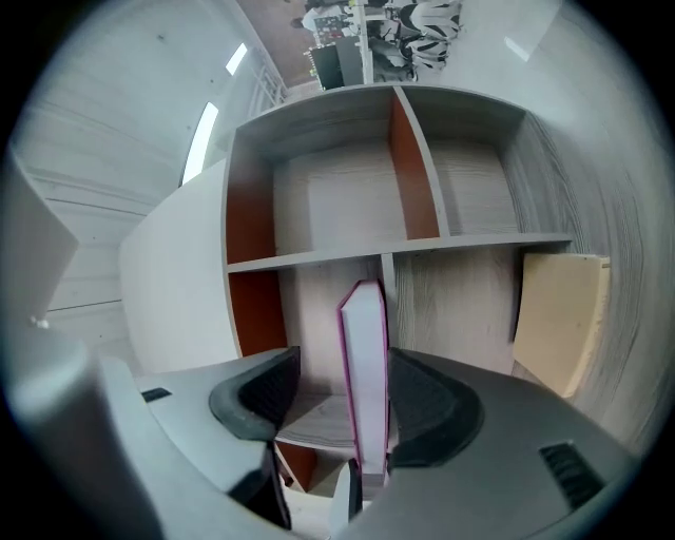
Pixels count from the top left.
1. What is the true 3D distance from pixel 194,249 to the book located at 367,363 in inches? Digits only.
21.2
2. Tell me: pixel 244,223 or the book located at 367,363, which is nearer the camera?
book located at 367,363
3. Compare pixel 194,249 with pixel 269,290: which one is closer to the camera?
pixel 269,290
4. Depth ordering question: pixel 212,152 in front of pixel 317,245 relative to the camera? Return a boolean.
false
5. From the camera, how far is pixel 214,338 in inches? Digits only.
14.4
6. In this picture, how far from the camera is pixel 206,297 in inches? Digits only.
14.5
